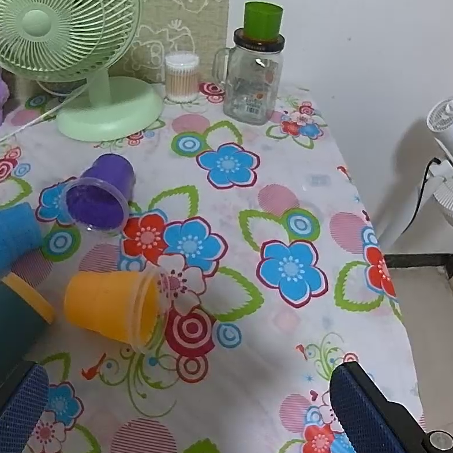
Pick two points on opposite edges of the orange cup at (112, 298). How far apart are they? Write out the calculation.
Actual size ≈ 6.2 cm
Opposite edges: (112, 271), (114, 341)
Apparent size = √((114 − 112)² + (341 − 271)²) = 70 px
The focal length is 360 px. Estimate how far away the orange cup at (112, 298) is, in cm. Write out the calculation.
Distance = focal length × actual size ÷ apparent size = 360 × 6.2 ÷ 70 = 31.9 cm
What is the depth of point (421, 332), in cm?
110.6
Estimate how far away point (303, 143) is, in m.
0.502
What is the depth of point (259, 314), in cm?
35.5
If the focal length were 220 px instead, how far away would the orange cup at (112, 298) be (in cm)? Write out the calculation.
Distance = focal length × actual size ÷ apparent size = 220 × 6.2 ÷ 70 = 19.5 cm
